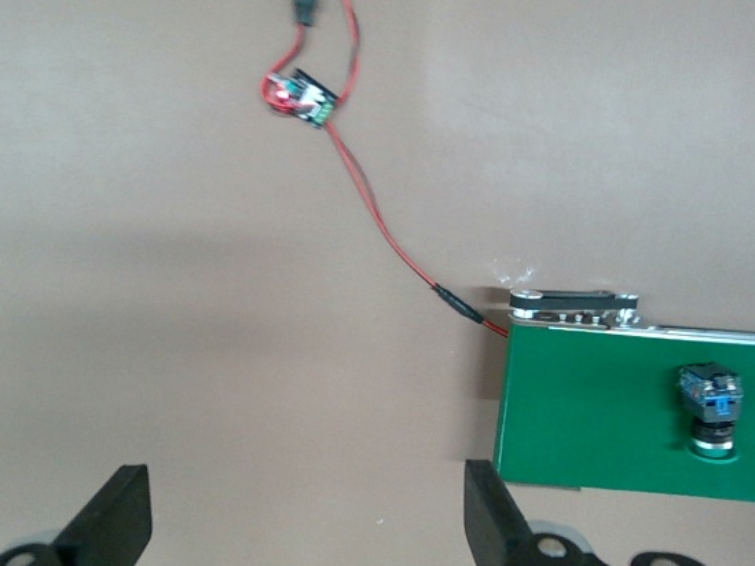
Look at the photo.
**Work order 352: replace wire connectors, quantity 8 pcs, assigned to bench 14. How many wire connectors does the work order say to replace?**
The work order says to replace 8 pcs.

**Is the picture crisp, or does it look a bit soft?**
A bit soft and grainy

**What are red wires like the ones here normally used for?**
Carrying electrical power or signals

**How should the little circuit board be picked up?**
Hold it gently by its edges and avoid pulling on the wires attached to it.

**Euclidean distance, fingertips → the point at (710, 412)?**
41.7 centimeters

